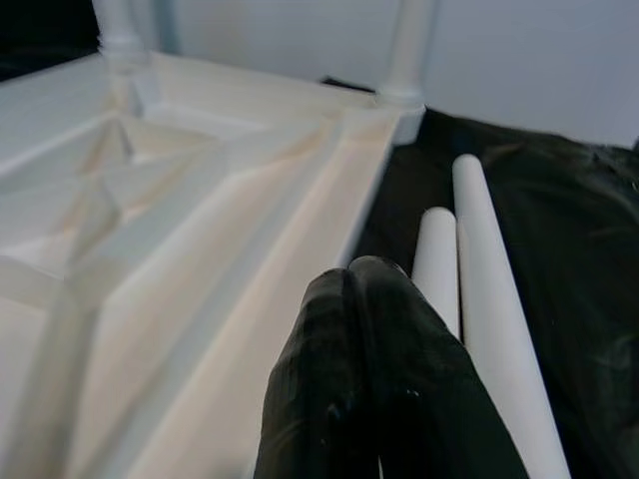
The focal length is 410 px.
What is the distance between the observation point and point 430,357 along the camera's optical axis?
0.200 ft

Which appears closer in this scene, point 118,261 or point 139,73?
point 118,261

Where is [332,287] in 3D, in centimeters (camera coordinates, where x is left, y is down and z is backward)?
(-0.2, 1.0, -8.0)

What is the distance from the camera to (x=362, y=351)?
0.064 m

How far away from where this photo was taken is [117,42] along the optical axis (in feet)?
1.291

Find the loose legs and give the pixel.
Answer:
(479, 249)

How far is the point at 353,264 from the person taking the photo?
0.091 m

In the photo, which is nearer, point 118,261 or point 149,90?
point 118,261

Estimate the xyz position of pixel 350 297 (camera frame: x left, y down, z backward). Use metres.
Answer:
(-0.005, 0.012, -0.076)

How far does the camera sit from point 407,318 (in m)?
0.067

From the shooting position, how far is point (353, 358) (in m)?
0.063

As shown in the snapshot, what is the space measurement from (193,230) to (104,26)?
0.277m

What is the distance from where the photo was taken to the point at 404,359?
6.1cm

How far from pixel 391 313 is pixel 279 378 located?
0.021 meters

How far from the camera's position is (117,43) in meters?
0.394

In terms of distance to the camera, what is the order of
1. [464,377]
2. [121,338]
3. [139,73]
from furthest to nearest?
[139,73] > [121,338] > [464,377]
